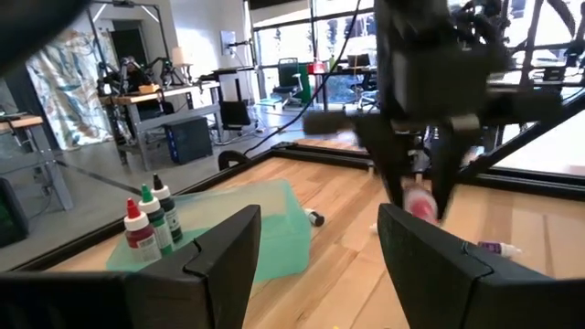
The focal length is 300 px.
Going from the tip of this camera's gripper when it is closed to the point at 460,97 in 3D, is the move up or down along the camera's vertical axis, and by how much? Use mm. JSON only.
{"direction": "up", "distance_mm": 63}

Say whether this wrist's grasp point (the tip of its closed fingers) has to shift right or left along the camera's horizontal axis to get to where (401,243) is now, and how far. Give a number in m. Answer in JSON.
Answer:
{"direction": "right", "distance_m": 0.021}

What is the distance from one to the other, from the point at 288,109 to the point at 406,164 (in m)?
5.210

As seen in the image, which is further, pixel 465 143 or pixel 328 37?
pixel 328 37

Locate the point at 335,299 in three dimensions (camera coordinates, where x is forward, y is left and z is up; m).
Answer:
(0.353, -0.049, -0.158)

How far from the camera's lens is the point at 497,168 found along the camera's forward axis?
2.002 ft

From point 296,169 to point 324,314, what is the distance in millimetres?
462

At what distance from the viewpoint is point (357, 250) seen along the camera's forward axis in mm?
435

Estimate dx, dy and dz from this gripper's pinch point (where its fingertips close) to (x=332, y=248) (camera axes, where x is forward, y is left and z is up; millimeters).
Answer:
(338, -47, -103)

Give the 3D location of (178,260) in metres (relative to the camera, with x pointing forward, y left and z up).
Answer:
(0.065, 0.025, -0.020)

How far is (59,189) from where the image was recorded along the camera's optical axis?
2.572 metres

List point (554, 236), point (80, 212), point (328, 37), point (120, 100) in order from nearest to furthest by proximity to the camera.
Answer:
point (554, 236), point (80, 212), point (120, 100), point (328, 37)

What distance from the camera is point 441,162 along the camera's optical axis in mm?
231

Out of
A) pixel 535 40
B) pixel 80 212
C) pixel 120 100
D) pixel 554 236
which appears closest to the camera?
pixel 554 236

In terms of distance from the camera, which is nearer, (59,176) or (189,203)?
(189,203)

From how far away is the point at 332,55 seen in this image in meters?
4.739

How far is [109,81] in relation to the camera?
328.1 centimetres

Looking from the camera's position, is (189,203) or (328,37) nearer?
(189,203)

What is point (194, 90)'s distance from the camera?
3522 millimetres

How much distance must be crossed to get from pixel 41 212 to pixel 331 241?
3.084m

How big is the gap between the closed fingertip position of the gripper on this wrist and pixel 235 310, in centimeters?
4.5

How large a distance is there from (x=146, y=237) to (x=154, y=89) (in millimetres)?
3320

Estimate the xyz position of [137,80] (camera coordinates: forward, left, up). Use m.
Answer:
(3.297, 1.758, 0.970)

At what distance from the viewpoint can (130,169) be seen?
3.446m

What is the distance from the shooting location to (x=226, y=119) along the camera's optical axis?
404.7 centimetres

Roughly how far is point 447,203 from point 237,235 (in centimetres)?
21.3

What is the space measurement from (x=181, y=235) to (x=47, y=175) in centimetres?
280.6
